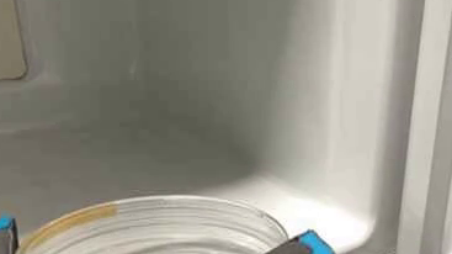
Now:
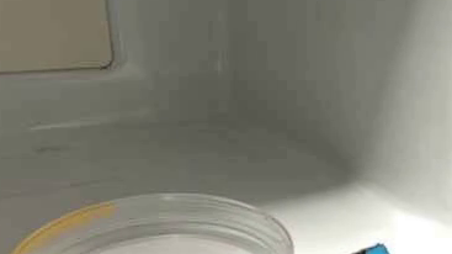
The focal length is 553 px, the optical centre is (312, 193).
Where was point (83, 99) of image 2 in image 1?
[1, 108]
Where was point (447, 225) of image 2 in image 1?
[328, 204]
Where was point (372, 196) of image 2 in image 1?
[270, 184]
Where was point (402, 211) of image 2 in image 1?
[294, 195]
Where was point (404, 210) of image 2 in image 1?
[296, 194]
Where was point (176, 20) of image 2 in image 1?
[89, 31]
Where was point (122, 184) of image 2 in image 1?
[43, 185]
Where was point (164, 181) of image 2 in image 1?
[82, 181]
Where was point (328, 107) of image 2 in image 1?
[230, 108]
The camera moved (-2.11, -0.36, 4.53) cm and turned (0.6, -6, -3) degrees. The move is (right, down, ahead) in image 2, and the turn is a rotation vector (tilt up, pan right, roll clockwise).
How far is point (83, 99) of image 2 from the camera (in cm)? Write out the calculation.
Same point in image 1: (1, 108)
Lens distortion: small
With the camera's turn undone = (1, 108) rotated by (-0.6, 6, 3) degrees = (78, 104)
Disparity in x = 78 - 83 = -5 px, too small to triangulate
Depth ≈ 37.1 cm
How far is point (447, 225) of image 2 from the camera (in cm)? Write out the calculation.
Same point in image 1: (328, 204)
Lens distortion: small
With the camera's turn undone = (328, 204) rotated by (-0.6, 6, 3) degrees = (386, 212)
Disparity in x = 386 - 447 = -61 px
Pixels from centre = 386 - 312 = 74 px
Depth = (focal length · move right - pixels from centre · move ahead) / disparity = (553 · (-2.11) - 74 · 4.53) / (-61) = (-1166.83 - 335.22) / (-61) = -1502.05 / (-61) = 24.6 cm
